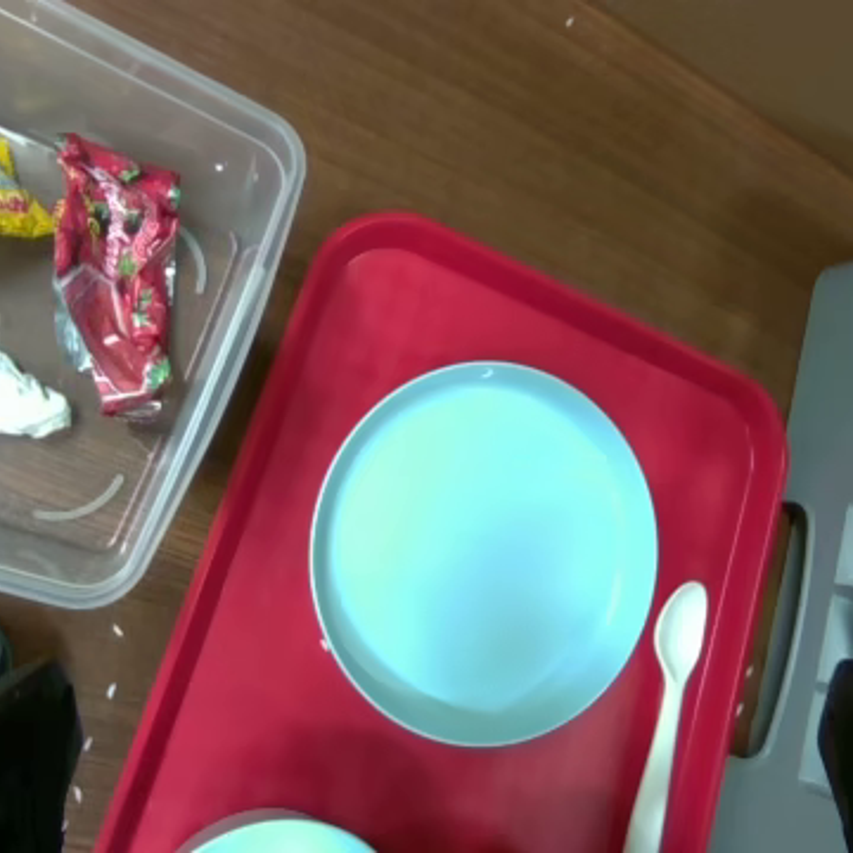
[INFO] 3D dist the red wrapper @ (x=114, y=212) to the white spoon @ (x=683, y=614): 14 in
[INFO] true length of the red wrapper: 4 in
